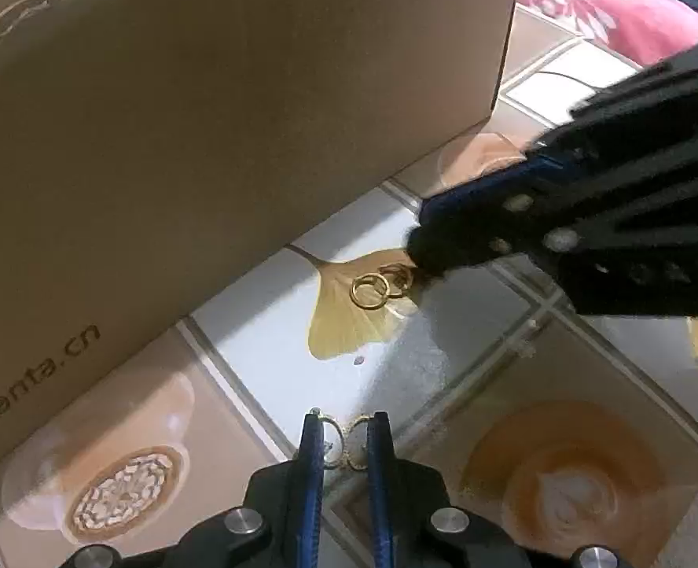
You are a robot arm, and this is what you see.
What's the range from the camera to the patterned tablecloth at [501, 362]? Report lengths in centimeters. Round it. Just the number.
14

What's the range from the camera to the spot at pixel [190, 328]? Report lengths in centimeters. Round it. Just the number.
15

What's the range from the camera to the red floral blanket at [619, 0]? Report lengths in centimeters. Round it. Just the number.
30

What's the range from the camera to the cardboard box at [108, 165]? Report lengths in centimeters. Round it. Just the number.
10

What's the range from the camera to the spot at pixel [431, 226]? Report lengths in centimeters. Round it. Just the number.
15

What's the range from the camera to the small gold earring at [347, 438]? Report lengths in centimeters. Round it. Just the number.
12

